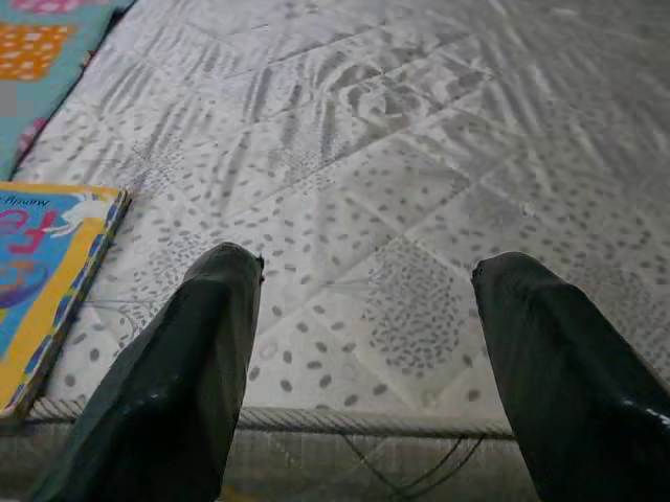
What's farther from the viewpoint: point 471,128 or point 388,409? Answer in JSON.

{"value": "point 471,128"}

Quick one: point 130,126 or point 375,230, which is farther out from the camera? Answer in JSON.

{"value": "point 130,126"}

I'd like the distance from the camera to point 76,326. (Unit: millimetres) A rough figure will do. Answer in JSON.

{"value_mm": 253}

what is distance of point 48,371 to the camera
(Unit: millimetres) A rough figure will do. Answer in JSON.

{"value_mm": 233}

